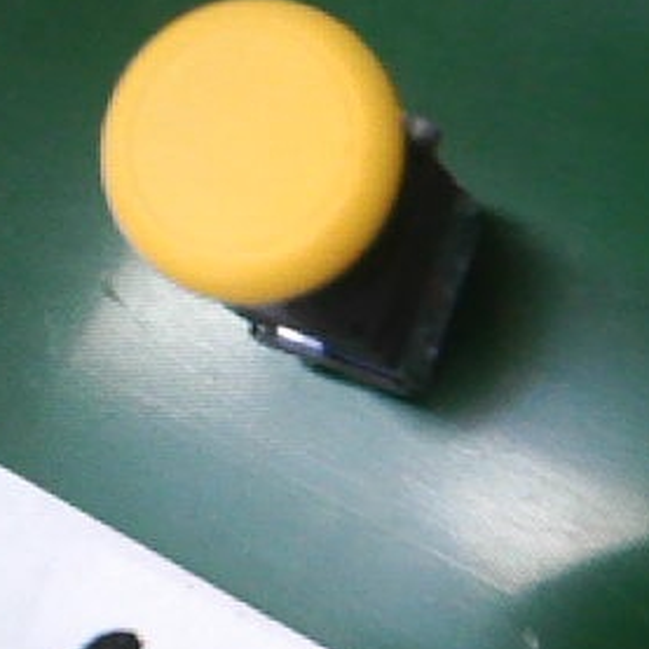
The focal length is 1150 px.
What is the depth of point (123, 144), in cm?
12.9
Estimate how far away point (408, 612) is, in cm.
20.2
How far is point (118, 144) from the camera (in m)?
0.13
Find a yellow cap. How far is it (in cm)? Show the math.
Pixel: (251, 146)
Edges: (147, 257), (362, 41)
Size in the image = sqrt((362 - 147)^2 + (257 - 41)^2) = 305 px
Actual size ≈ 3.4 cm
Depth = focal length * actual size / size in the image = 1150 * 3.4 / 305 = 12.8 cm
